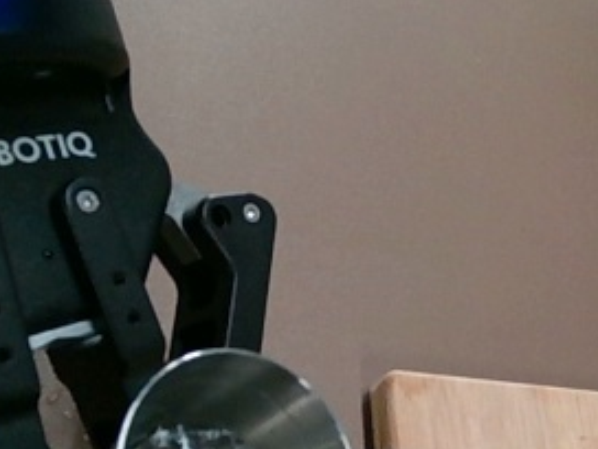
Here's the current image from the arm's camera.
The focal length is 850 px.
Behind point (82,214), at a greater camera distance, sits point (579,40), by 13.6 inches.
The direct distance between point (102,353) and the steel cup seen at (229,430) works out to 1.1 inches.
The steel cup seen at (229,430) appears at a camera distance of 6.5 inches.
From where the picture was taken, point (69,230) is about 6.4 inches away.
